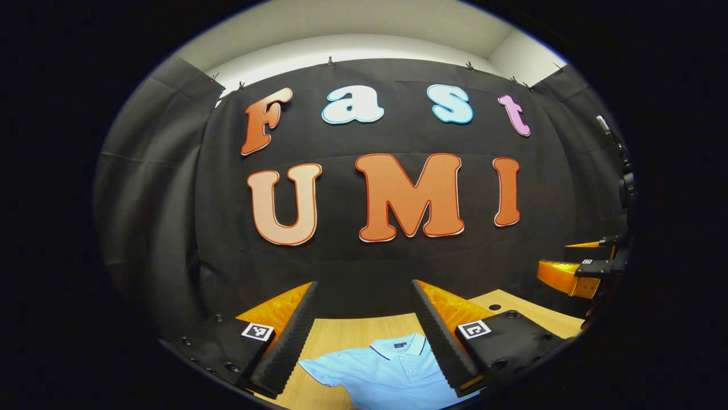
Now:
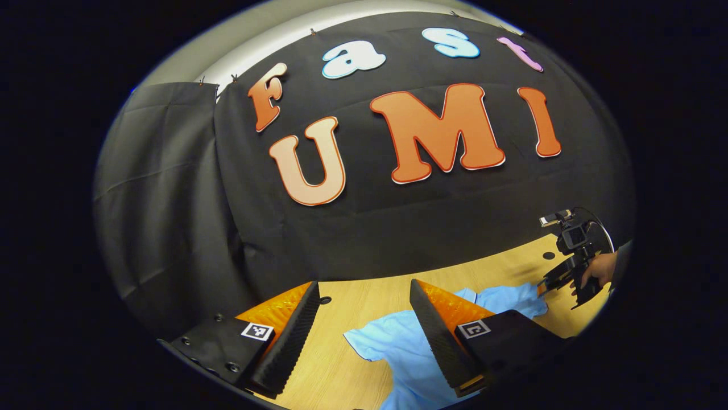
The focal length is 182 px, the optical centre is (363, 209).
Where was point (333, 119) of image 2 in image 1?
[318, 167]
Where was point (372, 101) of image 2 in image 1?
[358, 158]
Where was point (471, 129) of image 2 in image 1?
[439, 200]
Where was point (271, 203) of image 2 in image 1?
[237, 231]
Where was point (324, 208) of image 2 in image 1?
[288, 249]
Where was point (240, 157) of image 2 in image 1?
[219, 175]
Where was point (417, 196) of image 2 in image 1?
[378, 253]
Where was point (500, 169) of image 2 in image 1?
[457, 237]
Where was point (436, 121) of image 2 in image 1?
[410, 189]
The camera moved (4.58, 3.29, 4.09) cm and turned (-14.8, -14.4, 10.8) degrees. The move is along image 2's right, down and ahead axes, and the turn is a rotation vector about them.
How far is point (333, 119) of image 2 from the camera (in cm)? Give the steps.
In image 1: (318, 167)
Lens distortion: too large to triangulate
Depth by eye ≈ 50.6 cm
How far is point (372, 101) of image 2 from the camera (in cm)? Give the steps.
In image 1: (358, 158)
Lens distortion: too large to triangulate
Depth by eye ≈ 45.8 cm
